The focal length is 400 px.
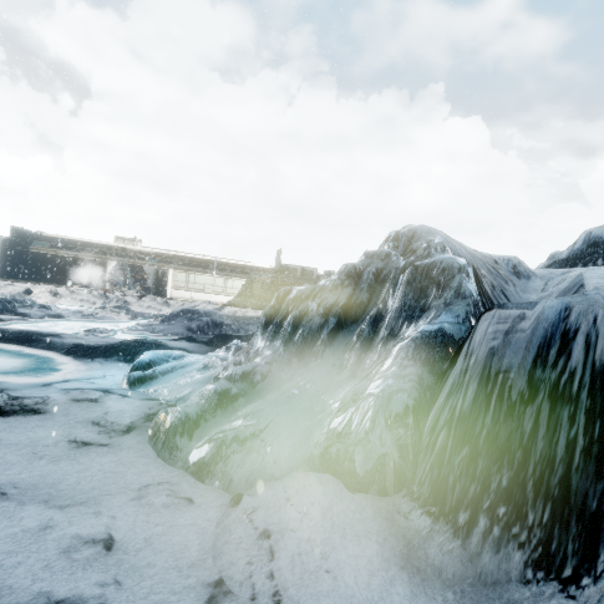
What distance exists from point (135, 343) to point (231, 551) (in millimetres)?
11754

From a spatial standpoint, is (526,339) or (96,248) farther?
(96,248)

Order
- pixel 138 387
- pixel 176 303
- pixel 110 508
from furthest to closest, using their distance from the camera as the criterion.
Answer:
pixel 176 303
pixel 138 387
pixel 110 508

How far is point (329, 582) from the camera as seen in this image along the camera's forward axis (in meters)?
3.65

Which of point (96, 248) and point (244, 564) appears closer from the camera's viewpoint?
point (244, 564)

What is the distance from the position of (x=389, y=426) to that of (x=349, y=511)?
1.10m

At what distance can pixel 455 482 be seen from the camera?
404 centimetres

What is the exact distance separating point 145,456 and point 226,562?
3.16 meters

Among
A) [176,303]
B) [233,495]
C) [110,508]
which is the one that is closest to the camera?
[110,508]

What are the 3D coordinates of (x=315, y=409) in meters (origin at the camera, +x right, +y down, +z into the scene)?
(0.22, 1.69, 6.13)

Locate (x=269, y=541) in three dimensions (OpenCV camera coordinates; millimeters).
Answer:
(-348, 2600, 4161)

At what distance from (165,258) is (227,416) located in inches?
1424

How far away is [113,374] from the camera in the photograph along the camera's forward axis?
1204cm

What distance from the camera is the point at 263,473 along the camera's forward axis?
557 centimetres

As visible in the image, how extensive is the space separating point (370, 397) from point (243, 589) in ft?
8.40

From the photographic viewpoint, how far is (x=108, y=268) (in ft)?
121

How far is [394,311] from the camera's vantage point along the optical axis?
6.56 metres

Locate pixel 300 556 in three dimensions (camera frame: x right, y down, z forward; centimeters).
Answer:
(-1, 264, 396)

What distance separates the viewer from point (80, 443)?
672 centimetres

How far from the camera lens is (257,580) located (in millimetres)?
3739

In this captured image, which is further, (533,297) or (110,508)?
(533,297)

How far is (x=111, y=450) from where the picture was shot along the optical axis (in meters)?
6.68

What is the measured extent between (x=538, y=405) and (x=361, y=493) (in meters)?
2.30
